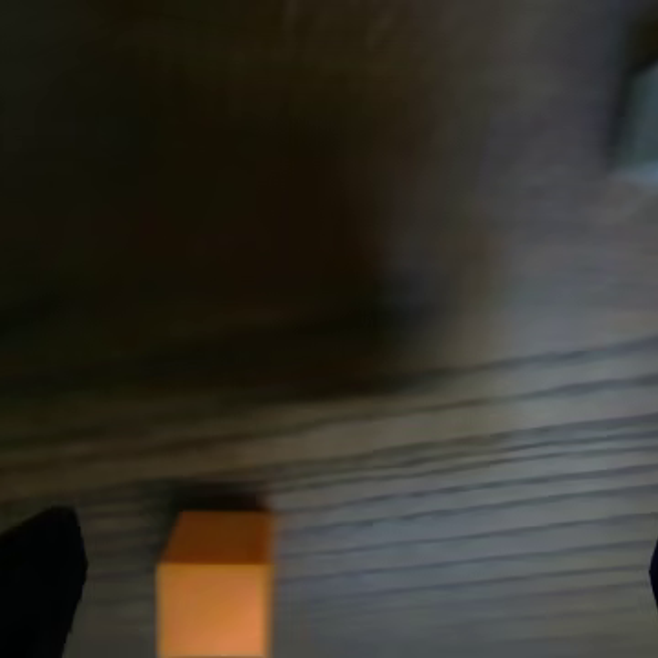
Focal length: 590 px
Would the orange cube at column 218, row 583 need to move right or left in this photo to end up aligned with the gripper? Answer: right
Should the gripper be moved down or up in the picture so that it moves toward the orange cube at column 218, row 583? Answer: down
